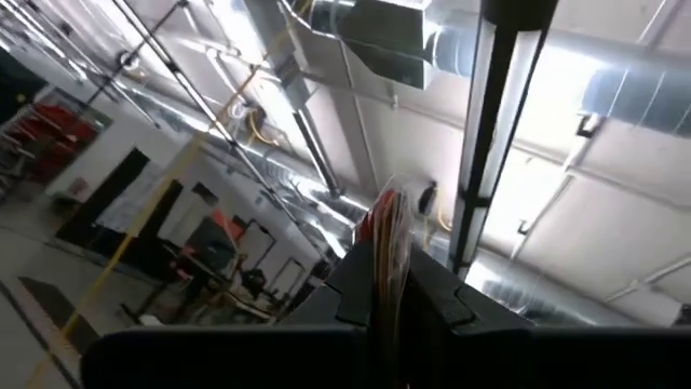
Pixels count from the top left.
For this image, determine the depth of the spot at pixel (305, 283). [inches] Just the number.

202.0

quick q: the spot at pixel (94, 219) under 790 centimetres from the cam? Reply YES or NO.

YES

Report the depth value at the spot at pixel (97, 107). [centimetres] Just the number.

447.4

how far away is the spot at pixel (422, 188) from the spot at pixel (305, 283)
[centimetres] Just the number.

233.0

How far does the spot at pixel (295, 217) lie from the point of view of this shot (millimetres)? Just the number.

5319

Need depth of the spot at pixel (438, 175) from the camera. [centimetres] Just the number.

362.0

